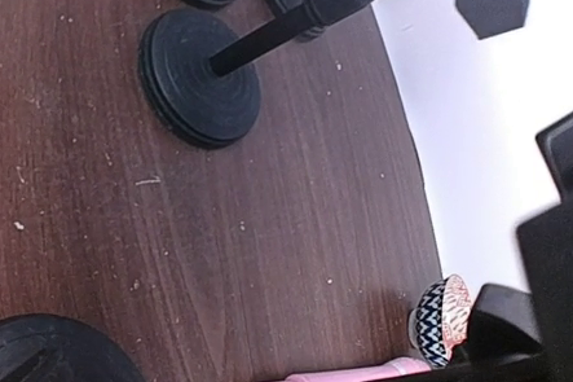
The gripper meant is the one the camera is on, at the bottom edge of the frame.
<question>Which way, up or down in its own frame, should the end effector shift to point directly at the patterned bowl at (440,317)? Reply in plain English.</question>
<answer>It's down in the gripper's frame.</answer>
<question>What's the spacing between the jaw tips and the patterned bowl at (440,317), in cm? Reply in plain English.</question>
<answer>38.6 cm away.</answer>
